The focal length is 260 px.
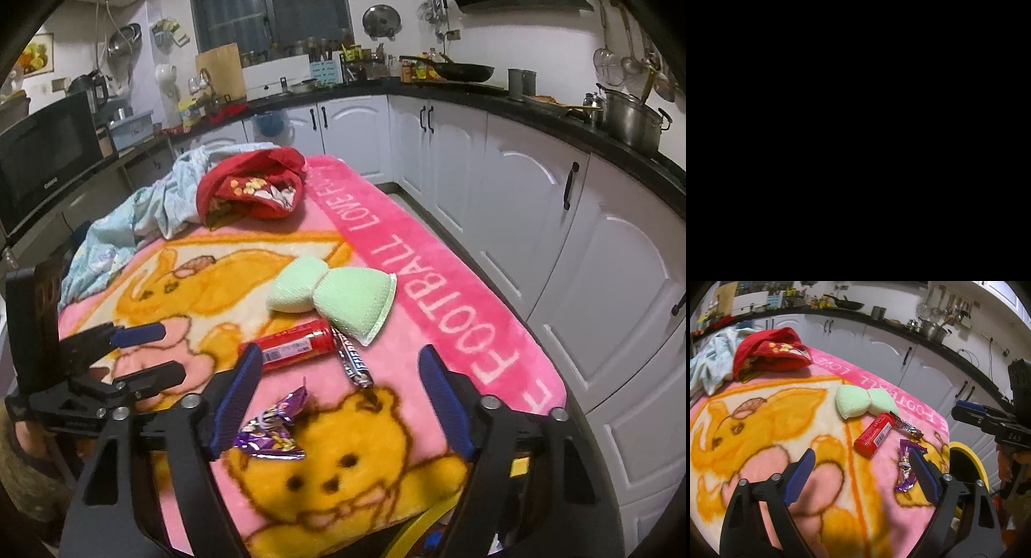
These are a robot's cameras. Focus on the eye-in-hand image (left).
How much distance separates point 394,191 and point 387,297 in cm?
153.9

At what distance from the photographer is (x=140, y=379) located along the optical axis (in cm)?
12.5

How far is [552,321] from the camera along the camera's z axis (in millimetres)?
591

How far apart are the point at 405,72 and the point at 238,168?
1766mm

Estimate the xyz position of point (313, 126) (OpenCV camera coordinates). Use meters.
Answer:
(-0.154, -0.855, 1.272)

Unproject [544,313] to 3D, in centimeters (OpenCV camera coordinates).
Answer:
(62.7, 9.7, 62.8)

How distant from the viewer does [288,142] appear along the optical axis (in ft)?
4.244

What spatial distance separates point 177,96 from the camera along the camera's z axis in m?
1.263

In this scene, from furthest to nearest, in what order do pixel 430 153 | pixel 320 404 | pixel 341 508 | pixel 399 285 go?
pixel 430 153
pixel 399 285
pixel 320 404
pixel 341 508

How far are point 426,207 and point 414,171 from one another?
21.2 cm

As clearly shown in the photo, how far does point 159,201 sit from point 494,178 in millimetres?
947

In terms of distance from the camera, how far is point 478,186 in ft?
2.667

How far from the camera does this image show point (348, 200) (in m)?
0.474

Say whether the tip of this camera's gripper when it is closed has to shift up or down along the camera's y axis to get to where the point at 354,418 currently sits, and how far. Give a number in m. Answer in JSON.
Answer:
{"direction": "down", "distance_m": 0.075}

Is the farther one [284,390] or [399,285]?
[399,285]

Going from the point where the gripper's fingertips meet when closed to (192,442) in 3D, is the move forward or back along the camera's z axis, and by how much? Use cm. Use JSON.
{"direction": "back", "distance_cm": 7.2}

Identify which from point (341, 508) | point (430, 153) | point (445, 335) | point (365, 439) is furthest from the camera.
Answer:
point (430, 153)

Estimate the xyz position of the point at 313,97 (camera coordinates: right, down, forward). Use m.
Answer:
(-0.149, -1.001, 1.172)

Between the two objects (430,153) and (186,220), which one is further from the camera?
(430,153)

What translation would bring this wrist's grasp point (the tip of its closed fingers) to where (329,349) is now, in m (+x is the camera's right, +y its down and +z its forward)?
(-0.012, 0.024, 0.104)

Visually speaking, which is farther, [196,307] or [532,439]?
[196,307]

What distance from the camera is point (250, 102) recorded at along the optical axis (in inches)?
57.98

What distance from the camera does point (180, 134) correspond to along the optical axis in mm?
1074

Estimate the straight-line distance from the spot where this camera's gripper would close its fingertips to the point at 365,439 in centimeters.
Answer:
10.3

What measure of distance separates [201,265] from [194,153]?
31.0 centimetres

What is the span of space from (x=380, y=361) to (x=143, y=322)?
13.08 inches

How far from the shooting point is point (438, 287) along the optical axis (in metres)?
0.290
